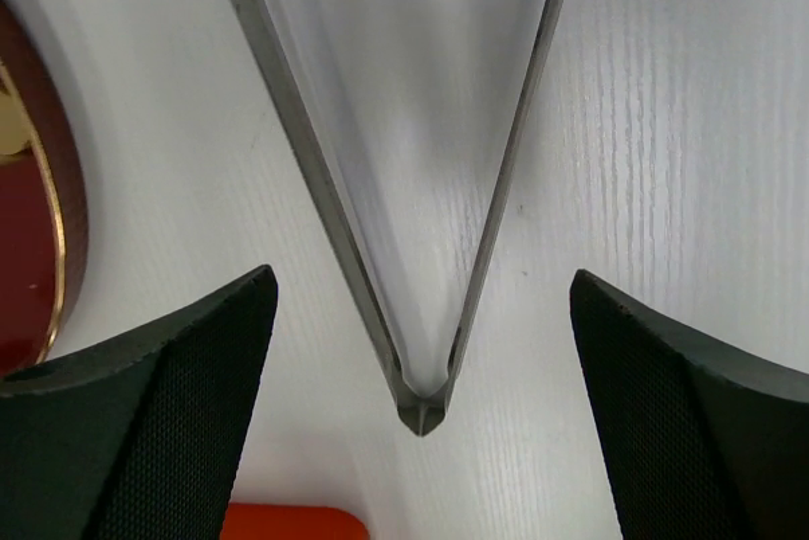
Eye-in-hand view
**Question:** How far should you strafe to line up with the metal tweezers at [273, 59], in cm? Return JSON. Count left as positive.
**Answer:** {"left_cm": 5.9}

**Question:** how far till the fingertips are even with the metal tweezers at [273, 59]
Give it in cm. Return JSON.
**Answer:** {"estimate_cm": 9.4}

